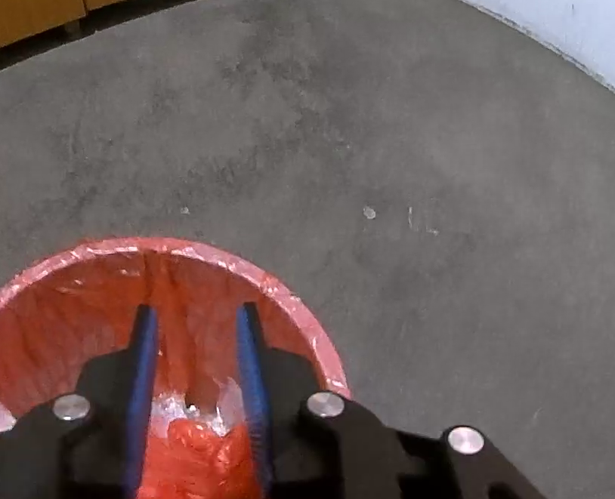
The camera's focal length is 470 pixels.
* **range offset the spot at (38, 98) behind the spot at (365, 297) (millimeters):** 220
* **range offset the spot at (147, 121) behind the spot at (587, 266) (millimeters):** 116
* **foreground pick, the spot at (331, 154) vs the spot at (218, 235):** spot at (218, 235)
* **depth at the spot at (497, 233) (millimeters):** 768
* **the spot at (218, 235) to the spot at (331, 154) dist (millimeters):** 274
* **Distance (the spot at (587, 266), the spot at (147, 121)) (millimeters):** 896
